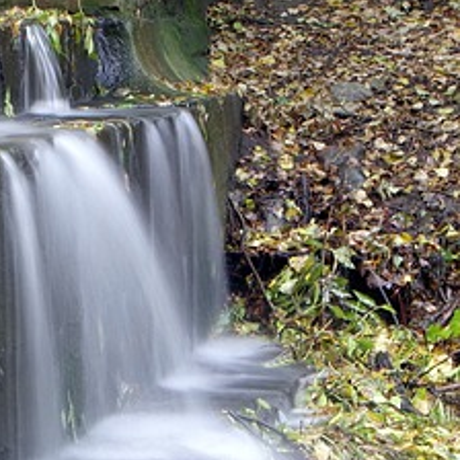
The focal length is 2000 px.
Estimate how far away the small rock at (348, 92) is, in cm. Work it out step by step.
Endpoints: (330, 95), (372, 91)
Actual size ≈ 27.1 cm
Apparent size = √((372 − 330)² + (95 − 91)²) = 42 px
Depth = focal length × actual size ÷ apparent size = 2000 × 27.1 ÷ 42 = 1290.5 cm
